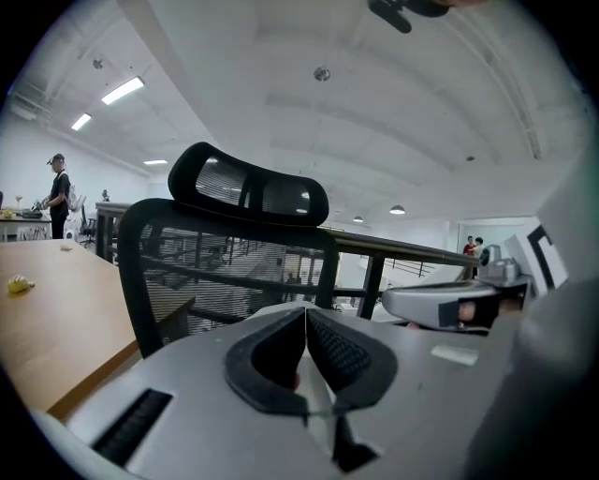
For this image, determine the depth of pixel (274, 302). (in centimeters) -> It's about 33 cm away.
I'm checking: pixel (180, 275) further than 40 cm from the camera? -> no
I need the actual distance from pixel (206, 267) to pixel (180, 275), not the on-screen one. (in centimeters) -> That's roughly 5 cm.
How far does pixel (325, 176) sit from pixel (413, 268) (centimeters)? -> Estimated: 489 cm.
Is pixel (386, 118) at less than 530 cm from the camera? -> yes
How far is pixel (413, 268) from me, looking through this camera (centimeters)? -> The depth is 452 cm.
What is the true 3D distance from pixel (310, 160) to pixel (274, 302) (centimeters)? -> Just about 483 cm.
